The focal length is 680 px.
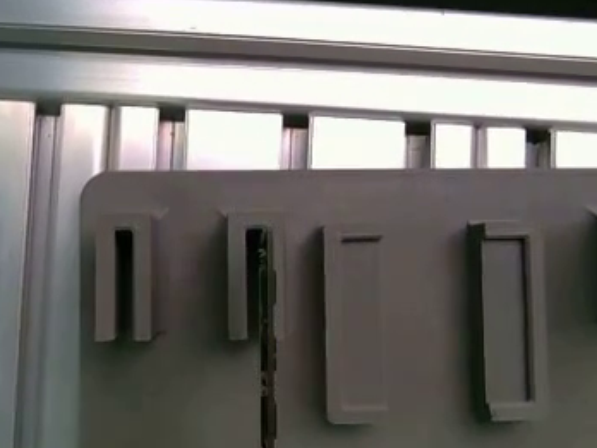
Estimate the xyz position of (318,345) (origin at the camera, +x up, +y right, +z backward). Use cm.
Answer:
(-3.7, 0.6, -20.9)

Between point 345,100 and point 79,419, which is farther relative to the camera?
point 345,100

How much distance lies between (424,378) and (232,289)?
0.07 metres

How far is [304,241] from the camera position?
0.691 feet

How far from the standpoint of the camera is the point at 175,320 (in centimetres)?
20.5

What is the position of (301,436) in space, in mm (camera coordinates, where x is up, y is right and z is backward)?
(-65, 0, -207)

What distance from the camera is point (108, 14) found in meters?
0.21

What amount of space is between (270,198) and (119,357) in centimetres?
6.7

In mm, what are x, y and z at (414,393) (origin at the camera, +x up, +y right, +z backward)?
(-52, 35, -213)

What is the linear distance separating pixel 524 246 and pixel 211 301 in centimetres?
9.5

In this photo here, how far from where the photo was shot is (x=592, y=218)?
22.5cm

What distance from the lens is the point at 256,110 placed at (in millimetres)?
218

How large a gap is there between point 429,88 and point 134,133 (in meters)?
0.10

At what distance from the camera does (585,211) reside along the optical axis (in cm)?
22.5

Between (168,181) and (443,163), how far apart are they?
0.09m

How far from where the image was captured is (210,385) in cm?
20.5

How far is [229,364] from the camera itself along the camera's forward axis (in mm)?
206

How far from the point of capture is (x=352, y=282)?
204mm

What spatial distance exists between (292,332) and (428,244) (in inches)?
1.97
